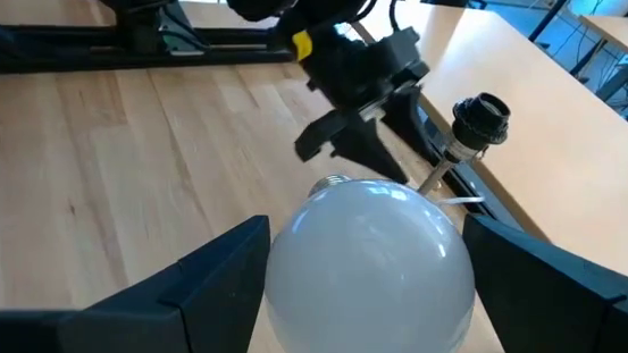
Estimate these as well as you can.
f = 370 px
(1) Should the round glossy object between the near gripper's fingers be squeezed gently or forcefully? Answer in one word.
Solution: Gently
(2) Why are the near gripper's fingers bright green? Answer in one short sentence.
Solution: The near gripper's fingers are actually black, not bright green.
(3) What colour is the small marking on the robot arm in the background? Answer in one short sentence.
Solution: The marking is yellow.
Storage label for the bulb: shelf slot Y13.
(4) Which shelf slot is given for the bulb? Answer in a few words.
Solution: Shelf slot Y13
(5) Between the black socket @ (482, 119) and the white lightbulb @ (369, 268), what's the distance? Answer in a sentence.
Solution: Taking depth into account, the black socket @ (482, 119) and the white lightbulb @ (369, 268) are 25.5 cm apart.
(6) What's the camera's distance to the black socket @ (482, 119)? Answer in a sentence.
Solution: The distance between the lens and the black socket @ (482, 119) is 29.8 cm.
